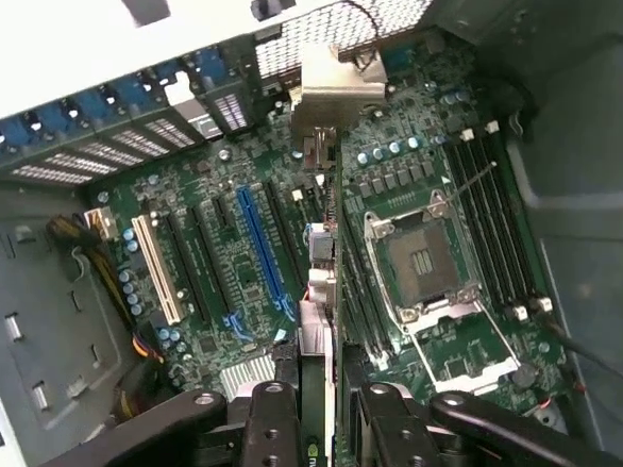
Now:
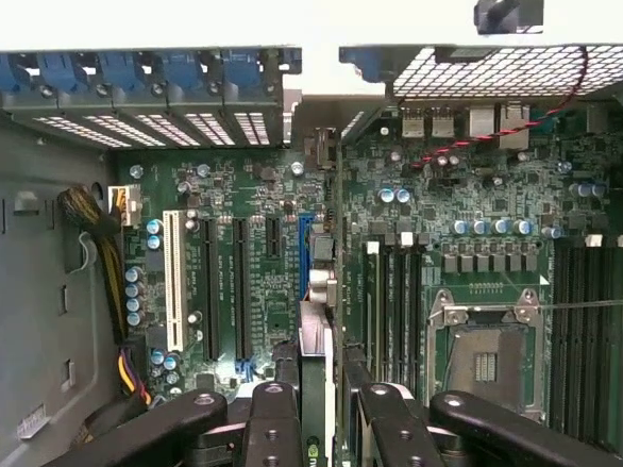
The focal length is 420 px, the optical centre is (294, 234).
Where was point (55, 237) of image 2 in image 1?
[54, 257]
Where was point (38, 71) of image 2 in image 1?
[3, 138]
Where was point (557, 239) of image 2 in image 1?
[443, 144]
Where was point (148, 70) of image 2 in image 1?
[74, 114]
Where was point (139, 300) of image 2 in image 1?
[136, 294]
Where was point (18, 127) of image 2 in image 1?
[2, 182]
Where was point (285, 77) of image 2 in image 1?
[167, 88]
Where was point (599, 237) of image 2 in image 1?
[469, 131]
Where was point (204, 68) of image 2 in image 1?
[110, 100]
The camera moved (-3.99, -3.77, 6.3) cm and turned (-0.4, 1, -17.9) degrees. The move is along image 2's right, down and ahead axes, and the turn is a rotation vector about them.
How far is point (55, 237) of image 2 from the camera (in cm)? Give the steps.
In image 1: (54, 257)
Lens distortion: small
Corrected for the turn = (54, 257) rotated by (0.4, -1, 17.9) degrees = (49, 178)
Shift in y = 178 - 237 = -59 px
Pixels from centre = 178 - 234 = -56 px
Depth = (focal length × move down - pixels from centre × move ahead) / shift = (420 × (-3.77) - (-56) × 6.3) / (-59) = (-1583.4 - (-352.8)) / (-59) = -1230.6 / (-59) = 20.9 cm
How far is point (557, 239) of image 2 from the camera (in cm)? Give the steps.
In image 1: (443, 144)
Lens distortion: small
Corrected for the turn = (443, 144) rotated by (0.4, -1, 17.9) degrees = (456, 190)
Shift in x = 456 - 557 = -101 px
Pixels from centre = 456 - 294 = 162 px
Depth = (focal length × move right - pixels from centre × move ahead) / shift = (420 × (-3.99) - 162 × 6.3) / (-101) = (-1675.8 - 1020.6) / (-101) = -2696.4 / (-101) = 26.7 cm
